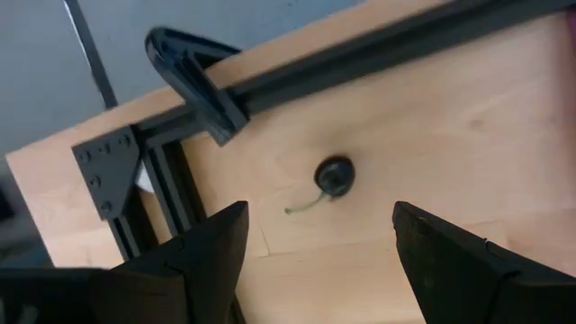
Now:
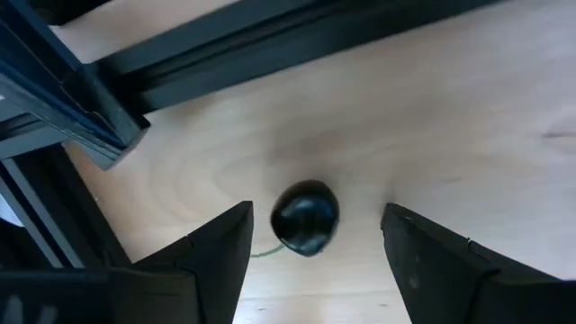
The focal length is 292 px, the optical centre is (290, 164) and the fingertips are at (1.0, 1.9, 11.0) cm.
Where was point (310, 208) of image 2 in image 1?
[337, 169]
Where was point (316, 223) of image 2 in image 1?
[340, 178]
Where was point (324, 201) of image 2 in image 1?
[345, 165]
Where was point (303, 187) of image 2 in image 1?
[332, 159]
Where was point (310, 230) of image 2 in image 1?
[338, 182]
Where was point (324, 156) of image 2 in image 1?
[344, 139]
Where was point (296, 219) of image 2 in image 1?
[329, 176]
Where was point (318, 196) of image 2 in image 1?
[341, 163]
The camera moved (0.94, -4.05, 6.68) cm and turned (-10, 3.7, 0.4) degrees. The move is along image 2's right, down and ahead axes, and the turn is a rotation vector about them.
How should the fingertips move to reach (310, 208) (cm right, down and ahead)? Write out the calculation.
Match in image 1: (337, 169)
Lens distortion: small
Without the rotation = (337, 169) rotated by (10, -3.7, -0.4) degrees = (318, 118)
Parallax in y = 118 - 208 = -90 px
Pixels from centre = 118 - 164 = -46 px
Depth = (focal length * move down - pixels from centre * move ahead) / parallax = (292 * (-4.05) - (-46) * 6.68) / (-90) = (-1182.6 - (-307.28)) / (-90) = -875.32 / (-90) = 9.7 cm
Right of the camera = (x - centre x) * depth / focal length = (310 - 290) * 9.7 / 292 = 0.7 cm
Down from the camera = (y - centre y) * depth / focal length = (208 - 164) * 9.7 / 292 = 1.5 cm
Offset = (right, down, depth) - fingertips = (0.7, 1.5, 9.7) - (1.0, 1.9, 11.0) = (-0.3, -0.4, -1.3) cm
Between the fingers? yes
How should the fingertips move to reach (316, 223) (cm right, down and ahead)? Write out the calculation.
Match in image 1: (340, 178)
Lens distortion: small
Without the rotation = (340, 178) rotated by (10, -3.7, -0.4) degrees = (321, 127)
Parallax in y = 127 - 223 = -96 px
Pixels from centre = 127 - 164 = -37 px
Depth = (focal length * move down - pixels from centre * move ahead) / parallax = (292 * (-4.05) - (-37) * 6.68) / (-96) = (-1182.6 - (-247.16)) / (-96) = -935.44 / (-96) = 9.7 cm
Right of the camera = (x - centre x) * depth / focal length = (316 - 290) * 9.7 / 292 = 0.9 cm
Down from the camera = (y - centre y) * depth / focal length = (223 - 164) * 9.7 / 292 = 2.0 cm
Offset = (right, down, depth) - fingertips = (0.9, 2.0, 9.7) - (1.0, 1.9, 11.0) = (-0.1, 0.1, -1.3) cm
Between the fingers? yes
